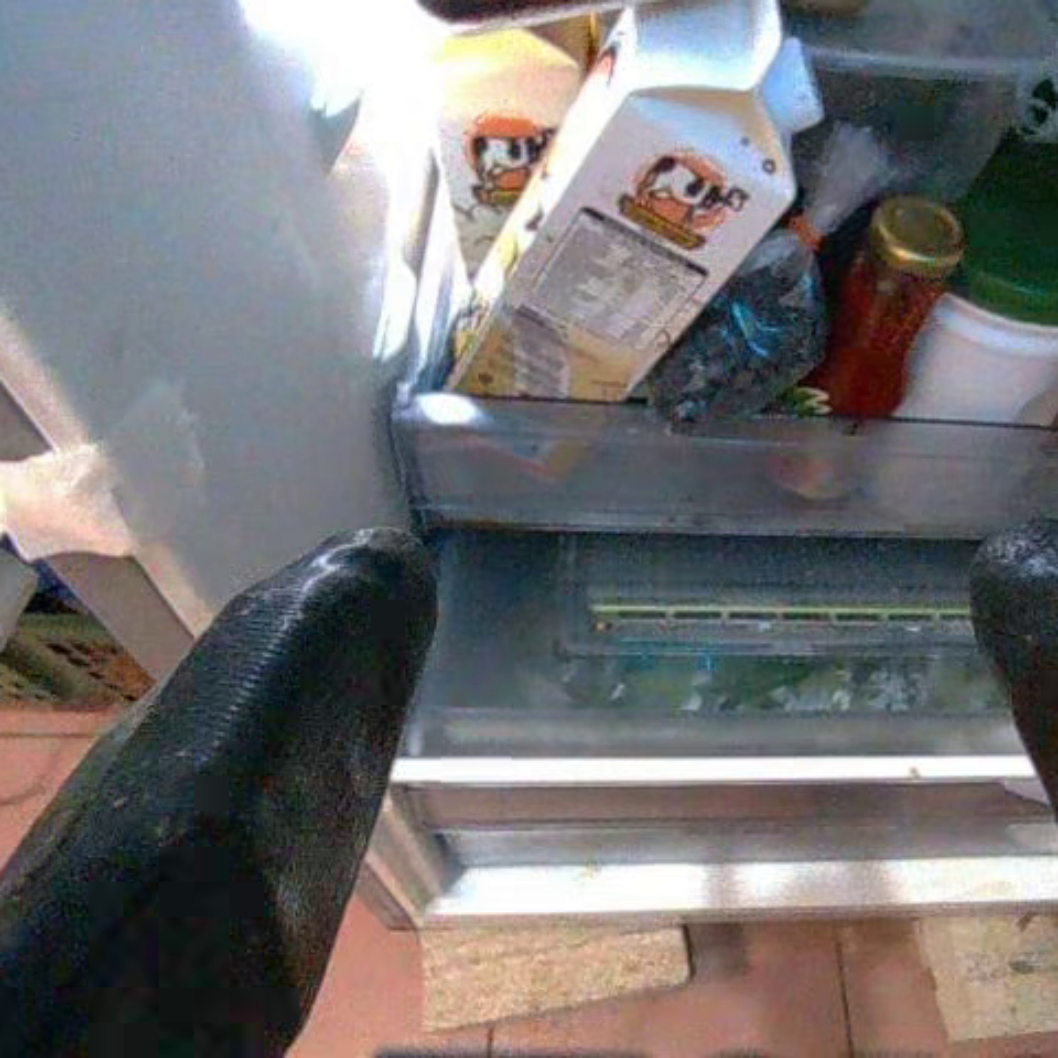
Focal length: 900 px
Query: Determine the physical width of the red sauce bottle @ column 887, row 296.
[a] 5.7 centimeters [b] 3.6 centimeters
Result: [b]
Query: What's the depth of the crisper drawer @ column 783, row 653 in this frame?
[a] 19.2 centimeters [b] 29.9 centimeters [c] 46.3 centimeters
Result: [c]
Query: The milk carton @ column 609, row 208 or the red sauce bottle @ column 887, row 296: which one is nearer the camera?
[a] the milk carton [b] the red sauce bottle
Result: [a]
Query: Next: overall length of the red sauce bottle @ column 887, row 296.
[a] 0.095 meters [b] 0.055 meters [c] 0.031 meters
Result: [a]
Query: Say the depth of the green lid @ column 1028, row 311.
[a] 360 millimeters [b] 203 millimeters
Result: [a]
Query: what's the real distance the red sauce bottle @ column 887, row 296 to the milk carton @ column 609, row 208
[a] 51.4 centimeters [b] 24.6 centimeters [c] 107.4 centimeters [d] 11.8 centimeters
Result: [d]
